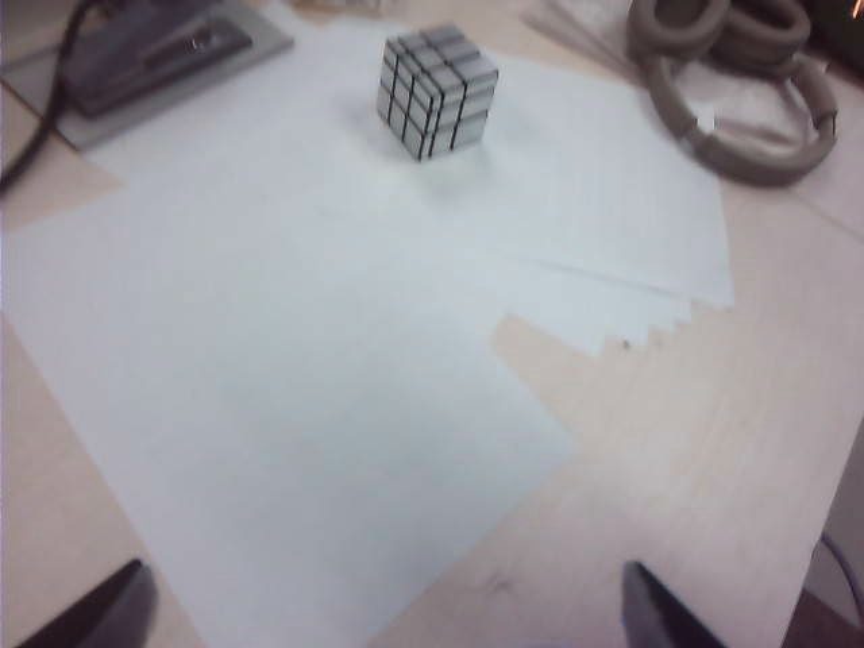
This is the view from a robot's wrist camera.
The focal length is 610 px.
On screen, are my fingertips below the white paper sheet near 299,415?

Yes.

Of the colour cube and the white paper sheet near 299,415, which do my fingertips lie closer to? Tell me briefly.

Nearer: the white paper sheet

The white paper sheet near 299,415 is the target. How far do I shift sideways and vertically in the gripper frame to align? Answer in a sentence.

Move the gripper 7.2 cm left and 12.6 cm down.

